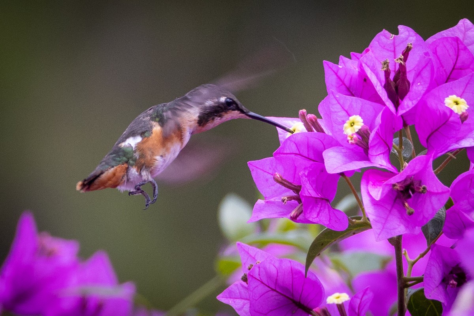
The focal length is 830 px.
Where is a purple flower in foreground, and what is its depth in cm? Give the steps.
Pixel: (298, 183)
Endpoints: (284, 141), (312, 222)
Size in pixels = sqrt((312 - 284)^2 + (222 - 141)^2) = 86 px
Actual size ≈ 2.4 cm
Distance = focal length * actual size / size in pixels = 830 * 2.4 / 86 = 23.2 cm
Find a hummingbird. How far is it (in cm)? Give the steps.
Pixel: (163, 139)
Endpoints: (78, 190), (233, 95)
Size in pixels = sqrt((233 - 78)^2 + (190 - 95)^2) = 182 px
Actual size ≈ 7.2 cm
Distance = focal length * actual size / size in pixels = 830 * 7.2 / 182 = 32.8 cm
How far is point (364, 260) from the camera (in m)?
0.30
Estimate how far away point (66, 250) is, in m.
0.35
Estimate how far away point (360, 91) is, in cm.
24.3
